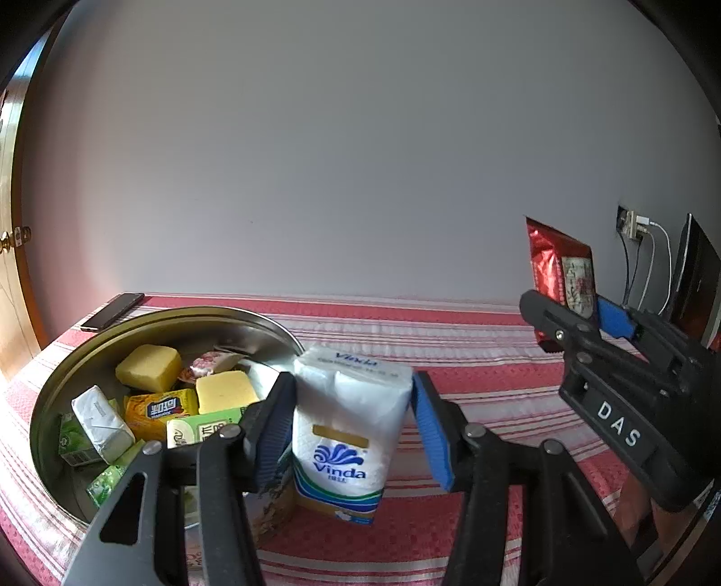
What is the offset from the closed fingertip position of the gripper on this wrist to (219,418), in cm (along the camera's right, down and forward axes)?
(-8.6, 3.7, 2.3)

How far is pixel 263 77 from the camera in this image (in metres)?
0.334

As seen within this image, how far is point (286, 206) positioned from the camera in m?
0.439

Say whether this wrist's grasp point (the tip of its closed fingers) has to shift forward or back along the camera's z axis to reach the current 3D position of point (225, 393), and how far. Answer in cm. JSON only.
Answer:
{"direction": "forward", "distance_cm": 7.4}

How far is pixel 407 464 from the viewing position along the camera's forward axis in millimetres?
189

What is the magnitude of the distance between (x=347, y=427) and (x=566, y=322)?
0.356ft

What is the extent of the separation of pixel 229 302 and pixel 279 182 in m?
0.228

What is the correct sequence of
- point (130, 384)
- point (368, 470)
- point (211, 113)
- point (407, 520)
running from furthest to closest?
point (211, 113) > point (130, 384) > point (407, 520) > point (368, 470)

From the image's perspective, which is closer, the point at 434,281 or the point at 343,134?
the point at 343,134

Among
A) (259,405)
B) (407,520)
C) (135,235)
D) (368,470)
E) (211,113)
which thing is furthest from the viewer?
(135,235)

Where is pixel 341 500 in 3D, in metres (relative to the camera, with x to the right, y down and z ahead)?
(-0.006, 0.101, 0.119)

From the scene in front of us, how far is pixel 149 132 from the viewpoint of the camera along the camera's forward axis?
0.351 metres

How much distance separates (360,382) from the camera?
0.103 metres

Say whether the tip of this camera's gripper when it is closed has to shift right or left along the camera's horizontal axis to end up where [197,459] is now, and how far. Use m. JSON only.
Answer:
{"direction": "left", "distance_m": 0.043}

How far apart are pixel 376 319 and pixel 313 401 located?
0.318 m

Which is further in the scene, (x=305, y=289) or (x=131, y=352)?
(x=305, y=289)

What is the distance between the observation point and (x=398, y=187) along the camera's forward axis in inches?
16.98

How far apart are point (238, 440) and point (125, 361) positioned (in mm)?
254

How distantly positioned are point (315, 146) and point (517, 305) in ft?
1.629

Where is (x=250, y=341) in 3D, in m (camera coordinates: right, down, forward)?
(-0.108, 0.035, 0.277)

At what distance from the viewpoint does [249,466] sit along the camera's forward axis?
0.212 feet

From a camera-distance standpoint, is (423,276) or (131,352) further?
(423,276)

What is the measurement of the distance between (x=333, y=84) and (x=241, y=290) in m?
0.410

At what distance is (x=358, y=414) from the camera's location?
107 mm

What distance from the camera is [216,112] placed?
355 mm

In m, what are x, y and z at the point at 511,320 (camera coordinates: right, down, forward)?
(0.287, 0.024, 0.440)

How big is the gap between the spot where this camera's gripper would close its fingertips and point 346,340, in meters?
0.232
